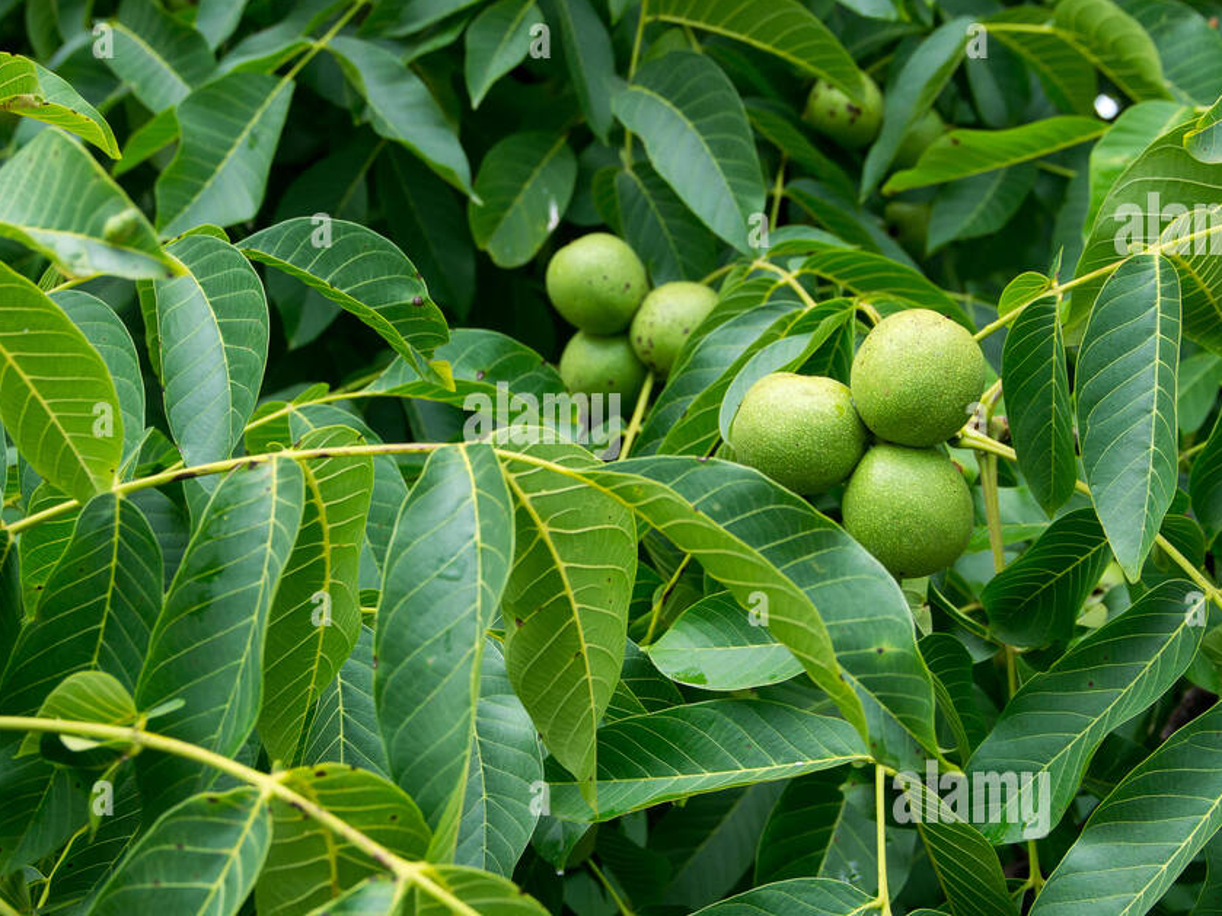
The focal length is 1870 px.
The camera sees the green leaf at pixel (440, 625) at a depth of 47.6 cm.
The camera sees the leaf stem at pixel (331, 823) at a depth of 46.0 cm.
